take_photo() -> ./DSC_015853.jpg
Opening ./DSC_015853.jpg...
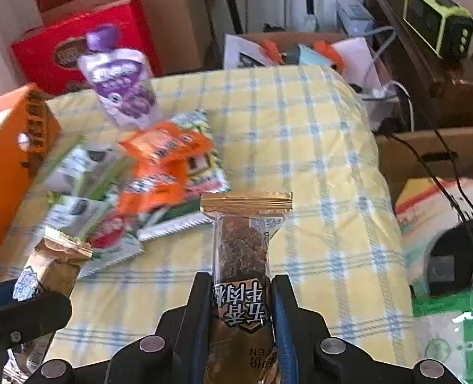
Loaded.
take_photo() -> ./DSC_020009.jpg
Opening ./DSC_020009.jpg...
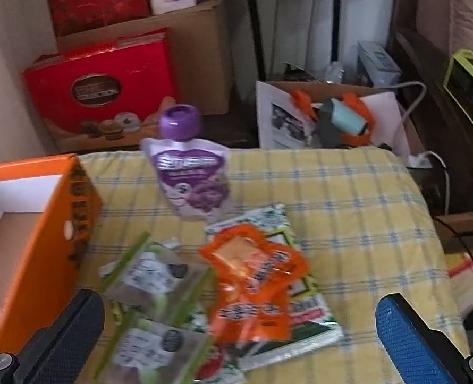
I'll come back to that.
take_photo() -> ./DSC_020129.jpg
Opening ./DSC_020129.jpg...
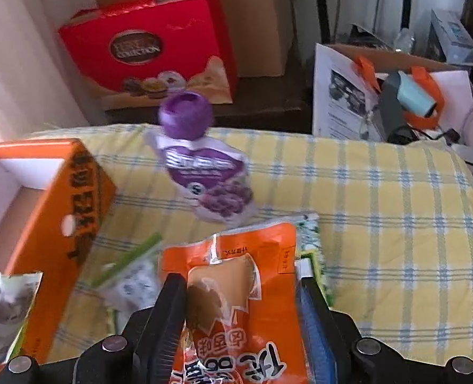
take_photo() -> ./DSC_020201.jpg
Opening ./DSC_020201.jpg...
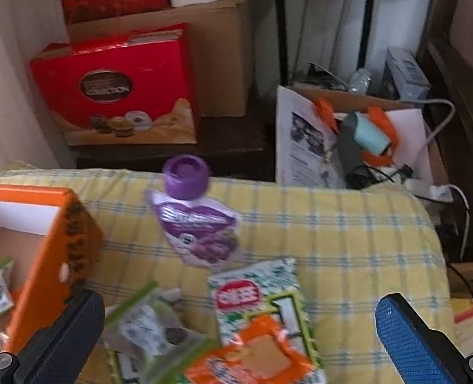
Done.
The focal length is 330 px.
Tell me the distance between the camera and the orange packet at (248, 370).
20.3 centimeters
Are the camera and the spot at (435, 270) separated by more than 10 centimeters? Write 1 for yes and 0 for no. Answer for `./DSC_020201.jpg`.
1
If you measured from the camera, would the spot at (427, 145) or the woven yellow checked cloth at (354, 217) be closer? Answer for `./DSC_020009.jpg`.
the woven yellow checked cloth at (354, 217)
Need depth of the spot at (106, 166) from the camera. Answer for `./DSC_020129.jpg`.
33.1 centimeters
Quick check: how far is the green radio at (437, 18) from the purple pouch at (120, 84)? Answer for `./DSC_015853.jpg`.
44.6 centimeters
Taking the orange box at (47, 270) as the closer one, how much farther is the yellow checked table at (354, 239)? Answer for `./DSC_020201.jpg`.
8.2 centimeters
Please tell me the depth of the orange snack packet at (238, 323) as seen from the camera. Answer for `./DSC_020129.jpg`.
10.2 centimeters
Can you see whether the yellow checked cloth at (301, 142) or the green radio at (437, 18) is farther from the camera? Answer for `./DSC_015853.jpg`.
the green radio
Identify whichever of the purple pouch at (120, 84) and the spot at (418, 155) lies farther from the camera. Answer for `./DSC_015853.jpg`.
the spot at (418, 155)
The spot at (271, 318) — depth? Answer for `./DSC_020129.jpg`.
10.3 centimeters
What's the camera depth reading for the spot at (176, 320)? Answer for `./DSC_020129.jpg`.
9.7 centimeters
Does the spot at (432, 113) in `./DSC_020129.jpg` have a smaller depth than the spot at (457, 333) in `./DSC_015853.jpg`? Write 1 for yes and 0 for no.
0
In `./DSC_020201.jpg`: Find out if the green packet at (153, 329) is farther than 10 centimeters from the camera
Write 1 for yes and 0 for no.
1
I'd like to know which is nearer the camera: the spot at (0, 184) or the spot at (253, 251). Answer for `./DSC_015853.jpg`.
the spot at (253, 251)
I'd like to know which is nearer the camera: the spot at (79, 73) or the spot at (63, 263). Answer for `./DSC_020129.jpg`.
the spot at (63, 263)
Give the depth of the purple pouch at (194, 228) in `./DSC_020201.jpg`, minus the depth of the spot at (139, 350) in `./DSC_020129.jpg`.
18.0 centimeters
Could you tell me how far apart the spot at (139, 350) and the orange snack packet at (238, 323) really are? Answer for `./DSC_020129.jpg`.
3.7 centimeters
